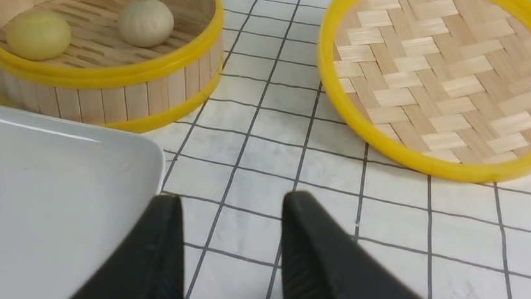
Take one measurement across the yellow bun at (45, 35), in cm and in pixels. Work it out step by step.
Actual span ~ 5.6 cm
Opposite edges: (6, 35), (71, 35)
Span in pixels = 71 - 6 = 65 px
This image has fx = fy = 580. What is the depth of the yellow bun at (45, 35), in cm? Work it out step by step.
Distance from the camera = focal length * actual span / span in pixels = 580 * 5.6 / 65 = 50.0 cm
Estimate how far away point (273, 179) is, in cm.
44.1
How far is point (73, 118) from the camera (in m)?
0.470
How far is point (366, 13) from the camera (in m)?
0.535
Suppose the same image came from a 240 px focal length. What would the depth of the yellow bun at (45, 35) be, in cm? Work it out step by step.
Distance from the camera = focal length * actual span / span in pixels = 240 * 5.6 / 65 = 20.7 cm
